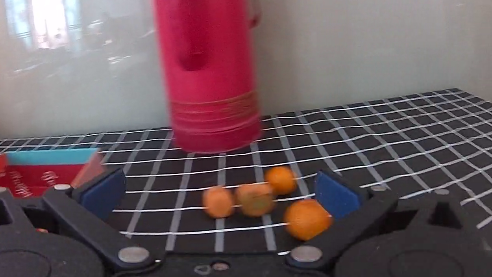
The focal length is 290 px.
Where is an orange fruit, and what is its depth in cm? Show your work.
Location: (279, 177)
Endpoints: (276, 166), (284, 194)
Size in pixels = sqrt((284 - 276)^2 + (194 - 166)^2) = 29 px
True size: about 3.1 cm
Depth = focal length * true size / size in pixels = 290 * 3.1 / 29 = 31.0 cm
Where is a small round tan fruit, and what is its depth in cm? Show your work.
Location: (218, 201)
Endpoints: (202, 203), (233, 200)
Size in pixels = sqrt((233 - 202)^2 + (203 - 200)^2) = 31 px
True size: about 3.1 cm
Depth = focal length * true size / size in pixels = 290 * 3.1 / 31 = 29.0 cm
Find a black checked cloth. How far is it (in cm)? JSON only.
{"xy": [452, 140], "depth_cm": 33.3}
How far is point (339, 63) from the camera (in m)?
0.533
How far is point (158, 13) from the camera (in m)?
0.396
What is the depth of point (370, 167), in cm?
32.3
